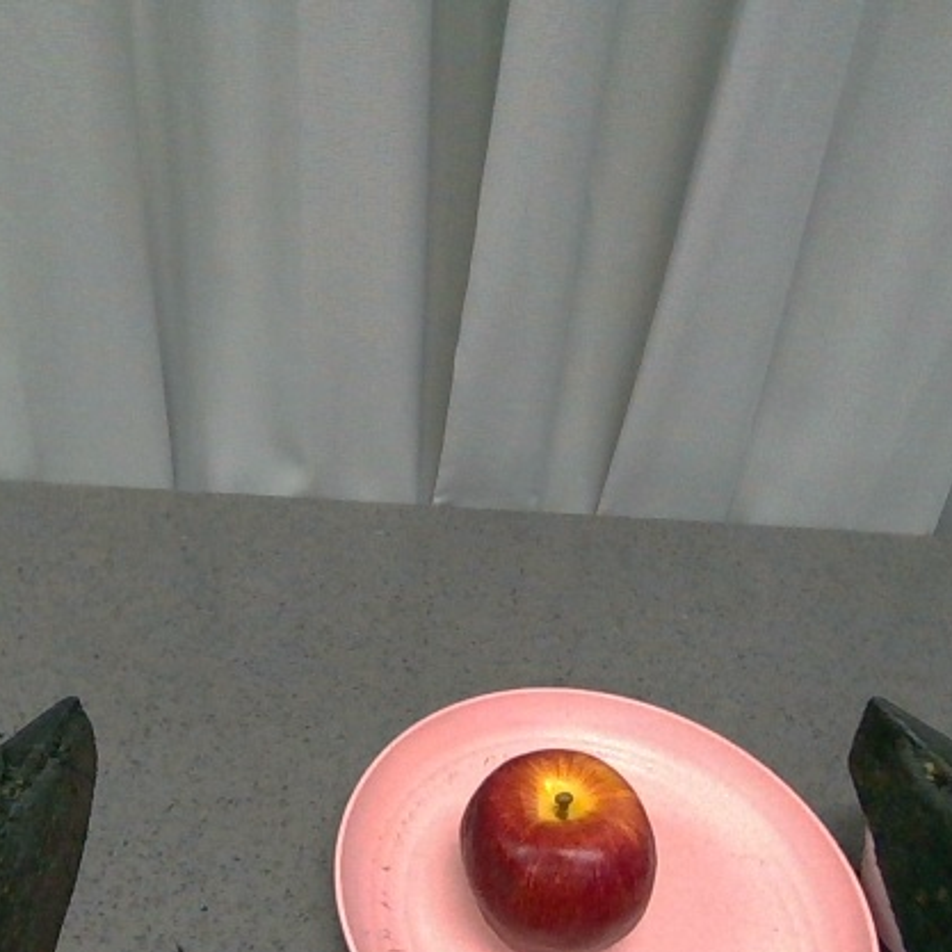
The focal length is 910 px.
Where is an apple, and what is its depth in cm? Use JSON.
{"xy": [555, 834], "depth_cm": 34.8}
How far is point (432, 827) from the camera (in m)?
0.430
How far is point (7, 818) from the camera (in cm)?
7.8
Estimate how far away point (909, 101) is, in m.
0.549
